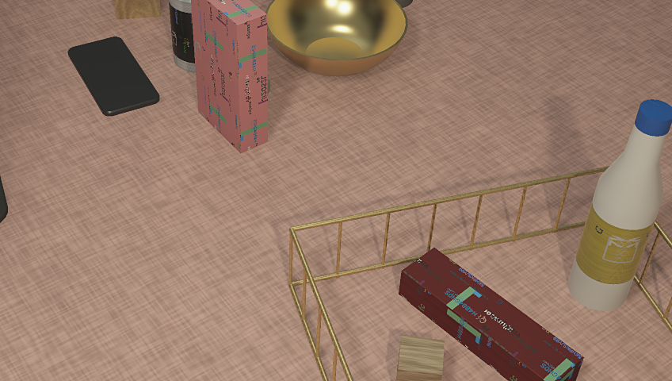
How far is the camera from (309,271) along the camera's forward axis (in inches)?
34.96

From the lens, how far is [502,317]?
92.0 cm

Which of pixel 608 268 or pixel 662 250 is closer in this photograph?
pixel 608 268

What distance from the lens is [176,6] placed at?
118.3cm

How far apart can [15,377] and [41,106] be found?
1.309 feet

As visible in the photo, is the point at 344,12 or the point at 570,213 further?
the point at 344,12

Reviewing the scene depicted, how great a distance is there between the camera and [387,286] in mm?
991

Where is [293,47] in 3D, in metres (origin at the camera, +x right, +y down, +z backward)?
(-0.055, -0.186, -1.275)

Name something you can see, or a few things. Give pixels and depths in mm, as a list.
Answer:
- box (232,69): 1060 mm
- bottle (622,214): 892 mm

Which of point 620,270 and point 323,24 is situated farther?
point 323,24

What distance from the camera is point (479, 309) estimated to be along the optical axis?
0.926 m

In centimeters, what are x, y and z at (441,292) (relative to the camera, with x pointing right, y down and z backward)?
(10.1, 9.8, -94.0)

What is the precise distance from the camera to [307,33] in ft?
4.269

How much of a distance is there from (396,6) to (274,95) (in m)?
0.205

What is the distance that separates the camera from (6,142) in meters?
1.128

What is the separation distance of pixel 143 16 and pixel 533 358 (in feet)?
2.398

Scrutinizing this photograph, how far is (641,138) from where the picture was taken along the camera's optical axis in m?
0.852

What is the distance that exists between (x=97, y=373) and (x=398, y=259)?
320 millimetres
